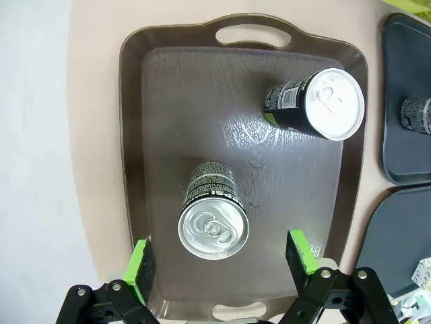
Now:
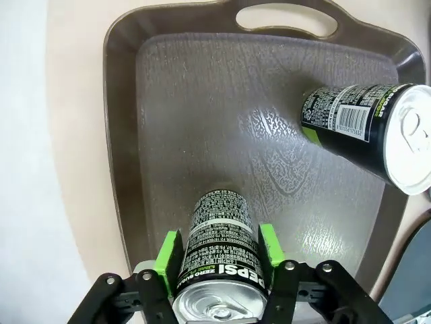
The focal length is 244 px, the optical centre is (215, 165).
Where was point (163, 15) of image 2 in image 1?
[164, 33]
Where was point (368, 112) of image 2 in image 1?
[297, 89]
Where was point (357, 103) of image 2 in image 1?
[293, 86]
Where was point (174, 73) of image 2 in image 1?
[171, 76]
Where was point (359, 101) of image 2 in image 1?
[294, 85]
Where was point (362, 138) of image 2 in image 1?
[294, 106]
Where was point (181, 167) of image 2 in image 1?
[174, 146]
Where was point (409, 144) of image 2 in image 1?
[327, 106]
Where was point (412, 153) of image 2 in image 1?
[328, 111]
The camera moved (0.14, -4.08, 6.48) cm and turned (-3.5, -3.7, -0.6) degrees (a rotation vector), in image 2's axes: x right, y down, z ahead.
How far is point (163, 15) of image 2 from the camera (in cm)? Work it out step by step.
Match in image 1: (164, 33)
Lens distortion: too large to triangulate
Estimated depth ≈ 15.9 cm
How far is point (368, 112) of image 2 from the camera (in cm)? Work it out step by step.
Match in image 1: (297, 89)
Lens distortion: too large to triangulate
Estimated depth ≈ 9.7 cm
